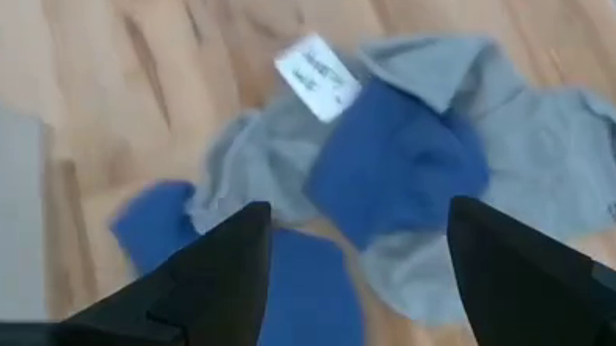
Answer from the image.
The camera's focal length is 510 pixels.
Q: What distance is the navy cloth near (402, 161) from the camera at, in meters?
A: 0.274
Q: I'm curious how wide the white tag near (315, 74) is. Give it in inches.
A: 1.3
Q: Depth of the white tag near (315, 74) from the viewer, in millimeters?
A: 309
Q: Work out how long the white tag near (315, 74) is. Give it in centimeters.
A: 5.2
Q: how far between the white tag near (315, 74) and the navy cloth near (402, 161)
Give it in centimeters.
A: 7.9
